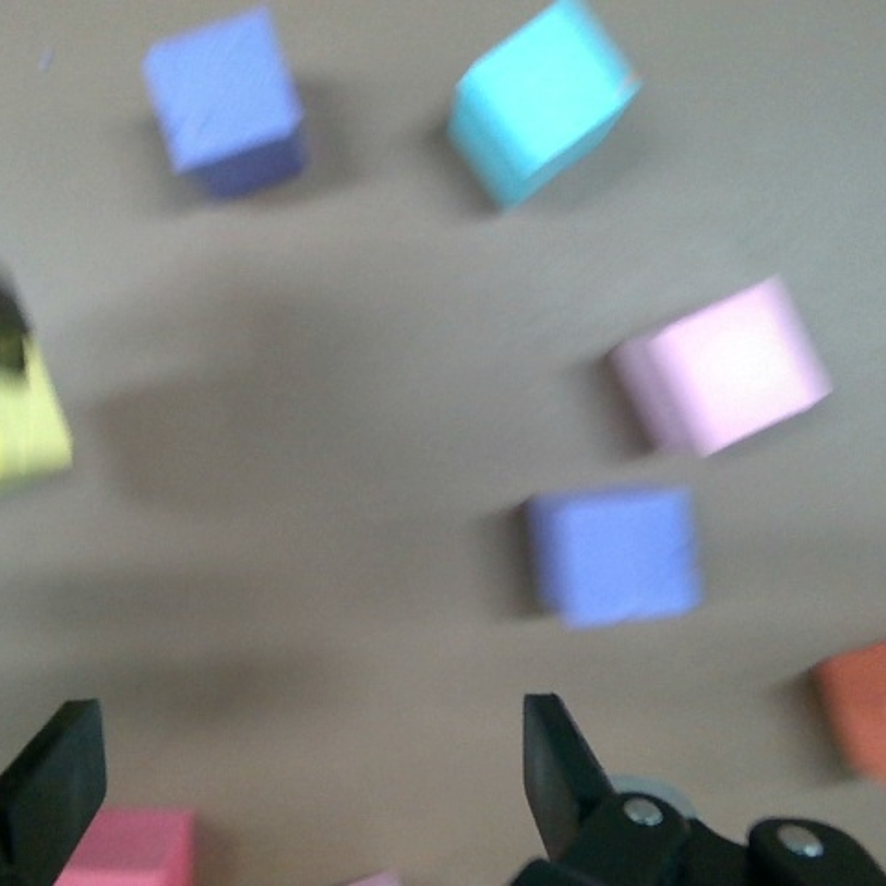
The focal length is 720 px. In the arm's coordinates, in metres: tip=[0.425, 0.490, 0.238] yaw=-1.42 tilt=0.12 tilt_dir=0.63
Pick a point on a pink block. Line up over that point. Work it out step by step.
Pink block: pixel (130, 848)
Spot straight below the gripper: (362, 547)
Offset right in the image ≈ -0.123 m
Offset up in the image ≈ -0.152 m
Image right, in the arm's axes = (cos(yaw), sin(yaw)) = (cos(-1.42), sin(-1.42)) = (0.150, -0.989)
Image up, in the arm's axes = (-sin(yaw), cos(yaw)) = (0.989, 0.150)
Move = offset right · image right + offset up · image up = -0.123 · (0.150, -0.989) + (-0.152) · (0.989, 0.150) = (-0.169, 0.099) m
Goal = tip + move = (0.425, 0.490) + (-0.169, 0.099) = (0.256, 0.589) m
Length of the move = √((-0.169)² + 0.099²) = 0.196 m
Lined up already (within 0.02 m)? 0.196 ≥ 0.02, so no
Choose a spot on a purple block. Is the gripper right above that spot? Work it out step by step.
Purple block: pixel (220, 83)
Spot straight below the gripper: (362, 547)
Offset right in the image ≈ -0.063 m
Offset up in the image ≈ 0.233 m
Image right, in the arm's axes = (cos(yaw), sin(yaw)) = (cos(-1.42), sin(-1.42)) = (0.150, -0.989)
Image up, in the arm's axes = (-sin(yaw), cos(yaw)) = (0.989, 0.150)
Move = offset right · image right + offset up · image up = -0.063 · (0.150, -0.989) + 0.233 · (0.989, 0.150) = (0.221, 0.097) m
Goal = tip + move = (0.425, 0.490) + (0.221, 0.097) = (0.646, 0.587) m
Length of the move = √(0.221² + 0.097²) = 0.241 m
Lined up (within 0.02 m)? 0.241 ≥ 0.02, so no
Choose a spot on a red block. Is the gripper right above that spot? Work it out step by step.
Red block: pixel (885, 691)
Spot straight below the gripper: (362, 547)
Offset right in the image ≈ 0.258 m
Offset up in the image ≈ -0.067 m
Image right, in the arm's axes = (cos(yaw), sin(yaw)) = (cos(-1.42), sin(-1.42)) = (0.150, -0.989)
Image up, in the arm's axes = (-sin(yaw), cos(yaw)) = (0.989, 0.150)
Move = offset right · image right + offset up · image up = 0.258 · (0.150, -0.989) + (-0.067) · (0.989, 0.150) = (-0.028, -0.265) m
Goal = tip + move = (0.425, 0.490) + (-0.028, -0.265) = (0.397, 0.225) m
Length of the move = √((-0.028)² + (-0.265)²) = 0.266 m
Lined up (within 0.02 m)? 0.266 ≥ 0.02, so no
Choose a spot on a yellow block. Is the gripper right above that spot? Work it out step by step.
Yellow block: pixel (2, 416)
Spot straight below the gripper: (362, 547)
Offset right in the image ≈ -0.122 m
Offset up in the image ≈ 0.071 m
Image right, in the arm's axes = (cos(yaw), sin(yaw)) = (cos(-1.42), sin(-1.42)) = (0.150, -0.989)
Image up, in the arm's axes = (-sin(yaw), cos(yaw)) = (0.989, 0.150)
Move = offset right · image right + offset up · image up = -0.122 · (0.150, -0.989) + 0.071 · (0.989, 0.150) = (0.052, 0.131) m
Goal = tip + move = (0.425, 0.490) + (0.052, 0.131) = (0.477, 0.621) m
Length of the move = √(0.052² + 0.131²) = 0.141 m
Lined up (within 0.02 m)? 0.141 ≥ 0.02, so no
